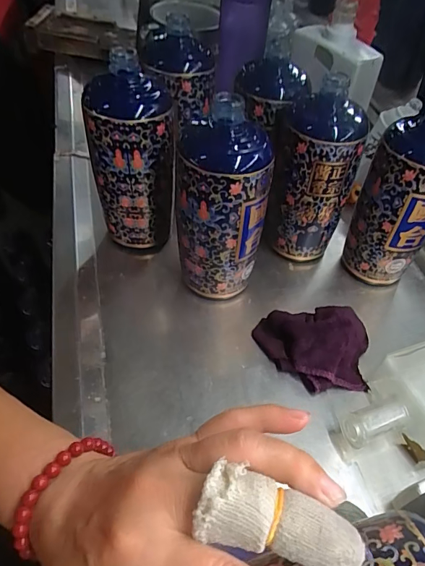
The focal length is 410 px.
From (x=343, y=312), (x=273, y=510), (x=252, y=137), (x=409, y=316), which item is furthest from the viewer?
(x=409, y=316)

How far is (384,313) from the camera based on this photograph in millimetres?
467

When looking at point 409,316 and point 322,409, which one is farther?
point 409,316

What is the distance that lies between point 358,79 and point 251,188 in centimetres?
24.6

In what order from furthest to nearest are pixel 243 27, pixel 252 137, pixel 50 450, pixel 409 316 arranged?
pixel 243 27 > pixel 409 316 > pixel 252 137 > pixel 50 450

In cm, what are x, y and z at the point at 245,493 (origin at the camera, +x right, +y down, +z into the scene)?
(1.3, 8.0, 15.0)

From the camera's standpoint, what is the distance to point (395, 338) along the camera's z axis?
1.492 feet

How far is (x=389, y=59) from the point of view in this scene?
2.396 feet

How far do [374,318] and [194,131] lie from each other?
27.9cm

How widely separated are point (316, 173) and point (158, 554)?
34.8 centimetres

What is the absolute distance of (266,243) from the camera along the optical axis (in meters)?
0.49

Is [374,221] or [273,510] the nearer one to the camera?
[273,510]

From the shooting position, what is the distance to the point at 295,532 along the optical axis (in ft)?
0.47

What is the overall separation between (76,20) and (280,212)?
0.66 m

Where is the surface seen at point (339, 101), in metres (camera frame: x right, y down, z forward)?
(0.116, -0.163, 0.386)

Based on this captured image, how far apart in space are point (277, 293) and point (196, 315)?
94 millimetres

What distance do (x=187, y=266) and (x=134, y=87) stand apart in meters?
0.16

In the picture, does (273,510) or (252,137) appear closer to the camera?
(273,510)

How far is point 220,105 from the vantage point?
345 mm

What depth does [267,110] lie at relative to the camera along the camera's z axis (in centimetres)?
43.5

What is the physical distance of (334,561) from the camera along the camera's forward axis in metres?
0.14

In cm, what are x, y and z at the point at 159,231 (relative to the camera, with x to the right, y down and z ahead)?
(-5.7, -5.5, 47.2)

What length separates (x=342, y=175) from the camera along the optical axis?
40.4 centimetres
